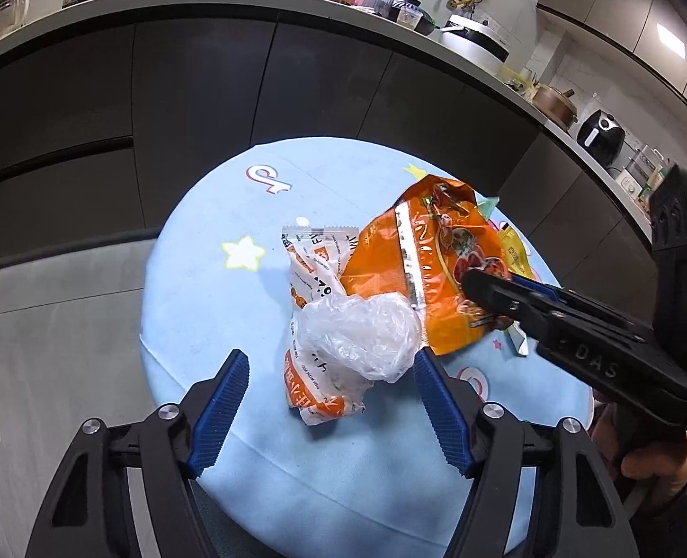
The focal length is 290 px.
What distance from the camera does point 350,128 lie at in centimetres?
81.6

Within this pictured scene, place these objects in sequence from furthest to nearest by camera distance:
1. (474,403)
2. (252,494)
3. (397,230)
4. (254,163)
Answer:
1. (254,163)
2. (397,230)
3. (252,494)
4. (474,403)

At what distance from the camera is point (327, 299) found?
13.8cm

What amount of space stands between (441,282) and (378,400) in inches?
3.63

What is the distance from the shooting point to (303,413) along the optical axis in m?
0.140

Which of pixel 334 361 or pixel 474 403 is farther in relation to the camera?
pixel 334 361

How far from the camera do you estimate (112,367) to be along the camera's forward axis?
57.6 centimetres

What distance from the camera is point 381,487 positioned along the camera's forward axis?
0.491 ft

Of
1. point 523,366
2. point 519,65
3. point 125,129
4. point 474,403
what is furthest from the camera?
point 519,65

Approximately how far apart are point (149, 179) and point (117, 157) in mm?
126

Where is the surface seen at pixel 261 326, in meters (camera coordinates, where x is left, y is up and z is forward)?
(0.057, -0.033, 0.196)

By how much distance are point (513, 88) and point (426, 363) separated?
1426mm

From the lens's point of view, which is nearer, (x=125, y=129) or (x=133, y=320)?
(x=125, y=129)

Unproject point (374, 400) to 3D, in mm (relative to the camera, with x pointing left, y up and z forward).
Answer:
(-22, -84, 189)

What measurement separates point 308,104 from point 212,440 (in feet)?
2.687

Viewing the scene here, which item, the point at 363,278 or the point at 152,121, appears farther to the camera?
the point at 152,121

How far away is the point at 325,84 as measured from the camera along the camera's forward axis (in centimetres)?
65.9

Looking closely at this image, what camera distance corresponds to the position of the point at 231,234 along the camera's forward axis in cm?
23.7

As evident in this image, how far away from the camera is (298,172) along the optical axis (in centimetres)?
32.6

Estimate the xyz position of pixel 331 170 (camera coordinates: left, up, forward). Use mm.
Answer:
(15, 138, 352)

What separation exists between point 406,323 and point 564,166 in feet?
5.005

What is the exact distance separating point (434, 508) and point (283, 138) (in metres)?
0.864

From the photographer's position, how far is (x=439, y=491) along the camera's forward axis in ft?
0.512
